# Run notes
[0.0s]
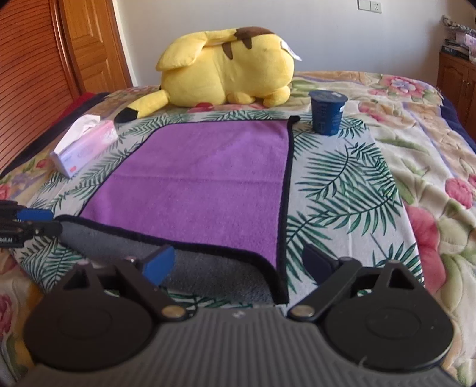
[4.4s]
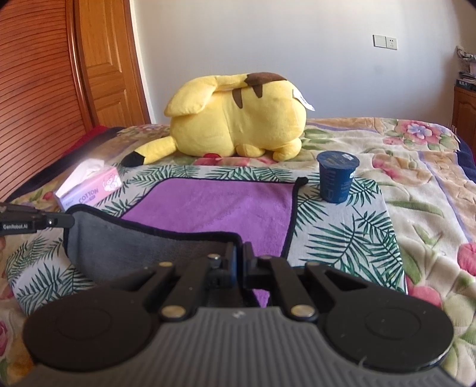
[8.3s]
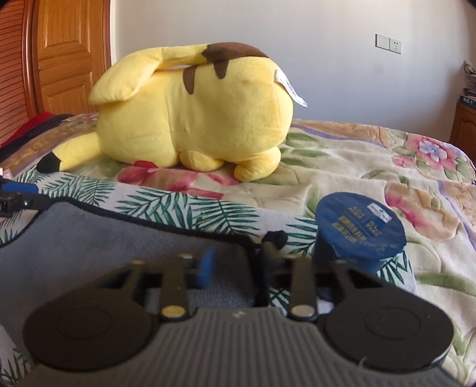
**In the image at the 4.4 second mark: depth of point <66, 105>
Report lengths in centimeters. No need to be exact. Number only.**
67

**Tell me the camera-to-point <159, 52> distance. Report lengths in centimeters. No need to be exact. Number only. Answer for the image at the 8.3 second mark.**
31

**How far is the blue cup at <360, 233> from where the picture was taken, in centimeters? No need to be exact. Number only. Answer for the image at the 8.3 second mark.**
12

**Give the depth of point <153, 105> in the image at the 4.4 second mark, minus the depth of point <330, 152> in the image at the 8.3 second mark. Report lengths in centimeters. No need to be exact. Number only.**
137

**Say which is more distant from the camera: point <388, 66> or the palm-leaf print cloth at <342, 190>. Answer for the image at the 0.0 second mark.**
point <388, 66>

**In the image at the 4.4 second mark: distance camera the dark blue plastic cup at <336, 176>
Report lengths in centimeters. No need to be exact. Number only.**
30

